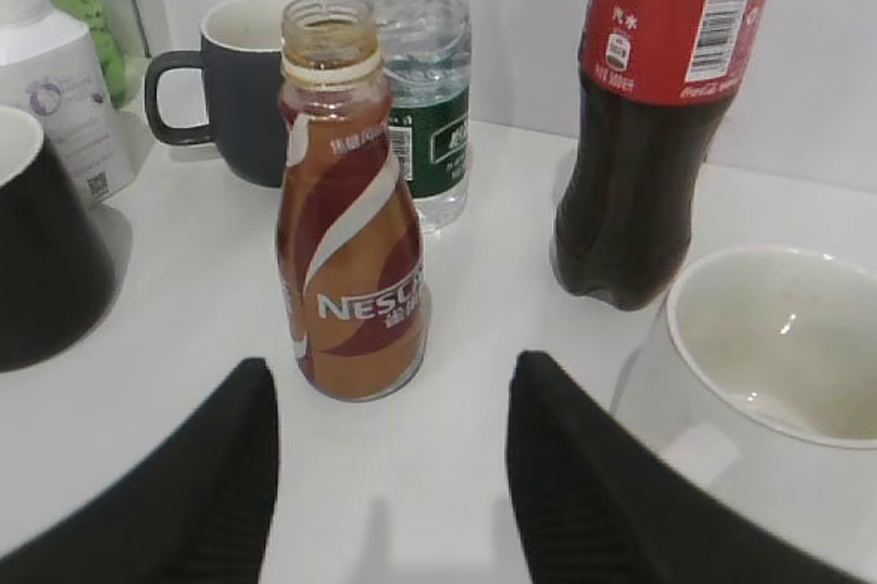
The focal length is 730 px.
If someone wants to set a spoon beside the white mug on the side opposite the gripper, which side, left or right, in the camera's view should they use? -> right
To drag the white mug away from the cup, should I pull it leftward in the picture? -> no
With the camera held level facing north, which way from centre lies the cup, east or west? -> west
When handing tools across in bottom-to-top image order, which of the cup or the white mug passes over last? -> the cup
